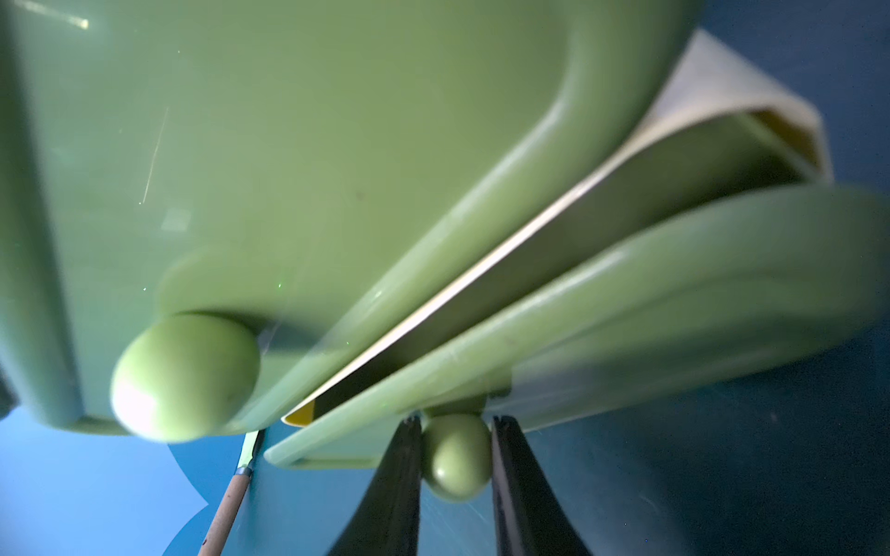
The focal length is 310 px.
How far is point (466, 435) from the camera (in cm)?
8.4
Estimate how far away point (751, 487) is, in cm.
7.5
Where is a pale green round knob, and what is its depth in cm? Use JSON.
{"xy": [187, 369], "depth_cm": 5.5}
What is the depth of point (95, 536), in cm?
46.0
